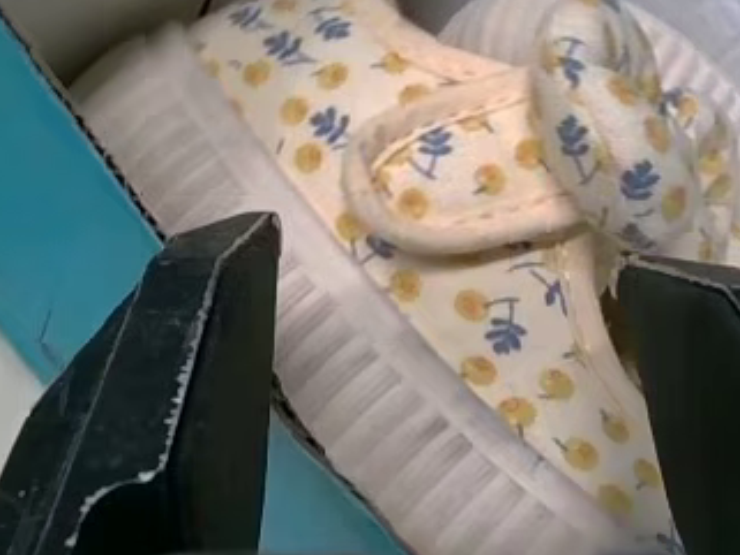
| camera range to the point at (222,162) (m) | 0.152 |
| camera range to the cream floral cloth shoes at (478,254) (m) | 0.150 |
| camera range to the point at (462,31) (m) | 0.188 |
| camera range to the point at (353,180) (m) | 0.150 |
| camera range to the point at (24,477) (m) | 0.063 |
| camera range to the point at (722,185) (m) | 0.175 |
